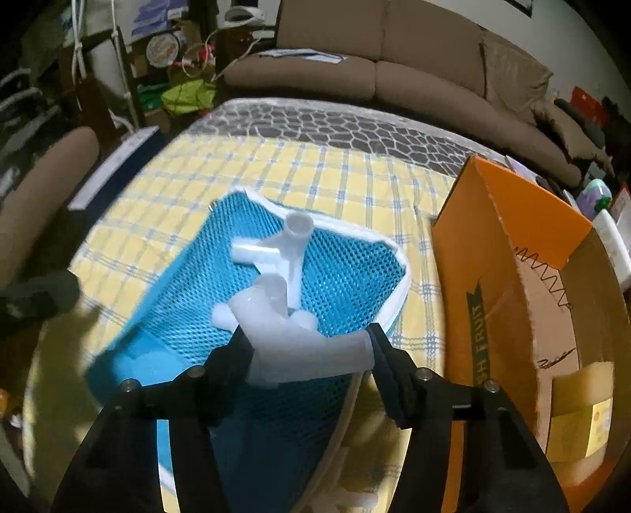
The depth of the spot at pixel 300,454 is 96 mm.
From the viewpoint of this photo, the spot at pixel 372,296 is 150 mm away.
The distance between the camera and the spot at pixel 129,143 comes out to 562 mm.
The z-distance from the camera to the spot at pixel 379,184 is 252 mm.
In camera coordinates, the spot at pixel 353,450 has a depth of 114 mm.
